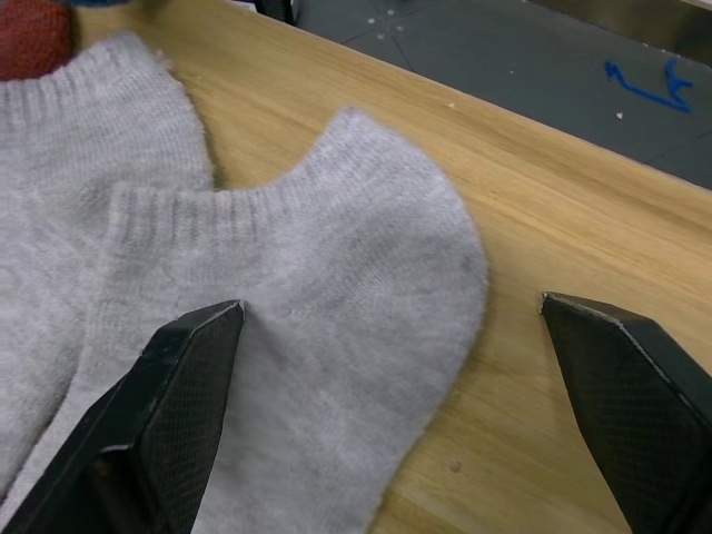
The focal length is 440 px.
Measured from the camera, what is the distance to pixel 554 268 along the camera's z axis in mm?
108

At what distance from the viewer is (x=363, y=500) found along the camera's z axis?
0.092 meters

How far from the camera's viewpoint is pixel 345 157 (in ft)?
0.373

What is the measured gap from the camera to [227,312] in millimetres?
87

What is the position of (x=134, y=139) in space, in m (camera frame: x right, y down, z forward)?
(-0.060, -0.034, 0.117)

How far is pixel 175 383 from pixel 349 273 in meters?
0.047

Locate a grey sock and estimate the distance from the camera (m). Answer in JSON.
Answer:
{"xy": [335, 323], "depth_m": 0.101}

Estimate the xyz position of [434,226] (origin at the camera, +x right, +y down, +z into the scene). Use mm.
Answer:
(18, -9, 103)

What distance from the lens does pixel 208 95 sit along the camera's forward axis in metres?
0.130

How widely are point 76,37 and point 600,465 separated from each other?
0.597 feet

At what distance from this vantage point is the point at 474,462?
0.318 feet

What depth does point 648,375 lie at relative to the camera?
6.7cm

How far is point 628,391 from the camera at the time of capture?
0.072m

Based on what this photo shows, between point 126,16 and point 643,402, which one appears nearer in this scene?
point 643,402

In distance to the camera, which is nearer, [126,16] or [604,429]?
[604,429]

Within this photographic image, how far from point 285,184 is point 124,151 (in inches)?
1.72

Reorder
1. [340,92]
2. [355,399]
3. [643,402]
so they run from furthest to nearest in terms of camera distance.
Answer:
1. [340,92]
2. [355,399]
3. [643,402]

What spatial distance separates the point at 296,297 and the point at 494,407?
0.170 ft
